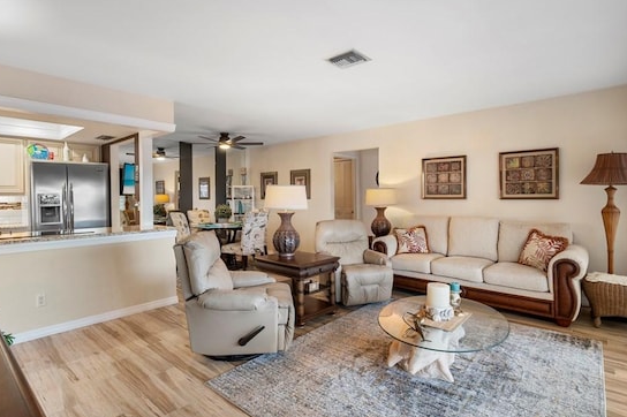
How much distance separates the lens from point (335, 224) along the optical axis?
4.34m

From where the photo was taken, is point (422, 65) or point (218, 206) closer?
point (422, 65)

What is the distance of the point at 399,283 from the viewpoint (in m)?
4.56

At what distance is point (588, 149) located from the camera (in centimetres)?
402

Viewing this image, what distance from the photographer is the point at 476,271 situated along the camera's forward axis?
3.93 metres

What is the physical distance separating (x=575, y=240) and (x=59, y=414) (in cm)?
511

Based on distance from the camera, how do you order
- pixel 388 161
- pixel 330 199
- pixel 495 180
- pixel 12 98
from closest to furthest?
pixel 12 98
pixel 495 180
pixel 388 161
pixel 330 199

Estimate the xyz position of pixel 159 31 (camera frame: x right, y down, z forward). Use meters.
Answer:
(-1.07, -1.23, 2.29)

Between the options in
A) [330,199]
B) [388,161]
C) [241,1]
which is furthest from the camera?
[330,199]

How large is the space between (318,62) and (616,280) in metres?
3.45

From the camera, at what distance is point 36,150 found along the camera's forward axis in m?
4.33

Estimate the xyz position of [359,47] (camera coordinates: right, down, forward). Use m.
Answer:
(0.35, -1.25, 2.65)

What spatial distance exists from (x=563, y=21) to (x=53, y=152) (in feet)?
19.4

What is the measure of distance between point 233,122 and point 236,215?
3394mm

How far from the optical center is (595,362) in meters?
2.75

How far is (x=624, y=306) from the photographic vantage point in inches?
131

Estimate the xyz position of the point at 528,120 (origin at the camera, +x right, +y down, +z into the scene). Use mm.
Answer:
(2664, -1103, 4374)

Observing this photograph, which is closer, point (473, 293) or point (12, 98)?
point (12, 98)

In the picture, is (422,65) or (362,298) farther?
(362,298)

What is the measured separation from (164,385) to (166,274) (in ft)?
6.22

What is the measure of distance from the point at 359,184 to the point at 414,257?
11.5 ft

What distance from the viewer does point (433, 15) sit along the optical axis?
2207mm

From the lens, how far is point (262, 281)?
127 inches
